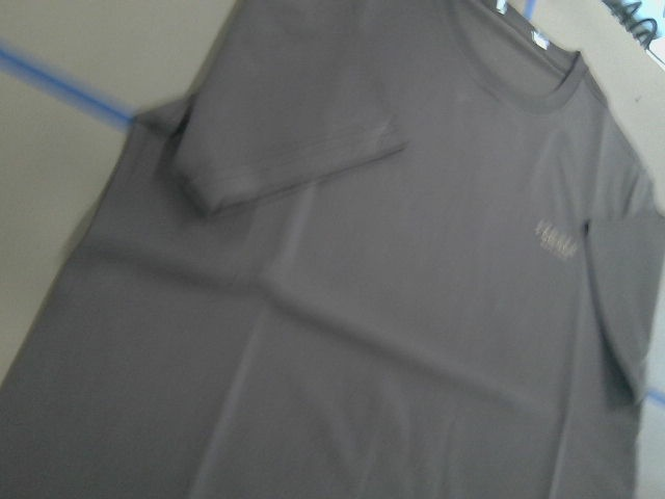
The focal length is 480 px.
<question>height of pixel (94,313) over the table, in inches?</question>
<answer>It's 0.0 inches up.</answer>
